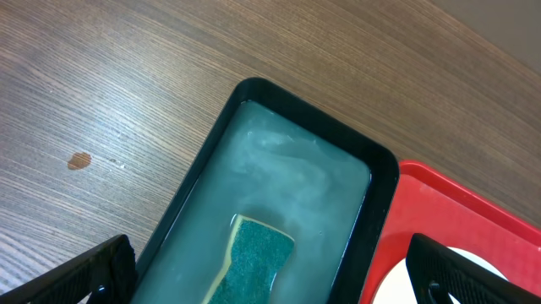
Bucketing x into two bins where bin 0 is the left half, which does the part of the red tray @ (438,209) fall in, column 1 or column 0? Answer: column 1
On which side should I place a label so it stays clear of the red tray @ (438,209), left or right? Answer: left
